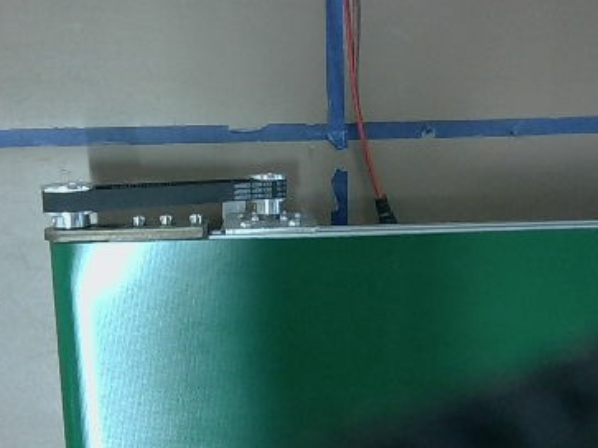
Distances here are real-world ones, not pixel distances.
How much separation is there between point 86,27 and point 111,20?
0.56 inches

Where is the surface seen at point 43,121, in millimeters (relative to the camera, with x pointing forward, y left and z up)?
(430, 145, 58)

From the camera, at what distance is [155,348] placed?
0.38 meters

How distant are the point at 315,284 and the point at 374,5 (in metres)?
0.16

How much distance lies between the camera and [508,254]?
0.38 meters

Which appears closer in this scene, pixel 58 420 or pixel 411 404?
pixel 411 404

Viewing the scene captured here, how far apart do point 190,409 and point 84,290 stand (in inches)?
3.19

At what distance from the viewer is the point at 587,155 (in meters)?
0.45

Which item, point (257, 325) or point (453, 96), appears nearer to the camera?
point (257, 325)

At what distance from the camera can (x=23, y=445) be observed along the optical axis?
1.509ft

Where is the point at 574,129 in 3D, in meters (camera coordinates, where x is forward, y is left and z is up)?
(0.449, -0.159, 0.055)

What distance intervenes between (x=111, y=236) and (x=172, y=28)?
0.13 meters

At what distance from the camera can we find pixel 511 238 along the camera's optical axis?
0.38m

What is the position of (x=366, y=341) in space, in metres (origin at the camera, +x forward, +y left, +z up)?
(0.388, -0.034, -0.060)

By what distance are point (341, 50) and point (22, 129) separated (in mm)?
186

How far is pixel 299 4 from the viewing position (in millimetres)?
429

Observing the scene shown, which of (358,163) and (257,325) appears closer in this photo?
(257,325)

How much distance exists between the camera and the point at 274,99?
43.6 centimetres

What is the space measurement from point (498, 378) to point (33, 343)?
0.875 ft

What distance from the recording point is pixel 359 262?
38.1 centimetres

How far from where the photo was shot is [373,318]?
15.20 inches
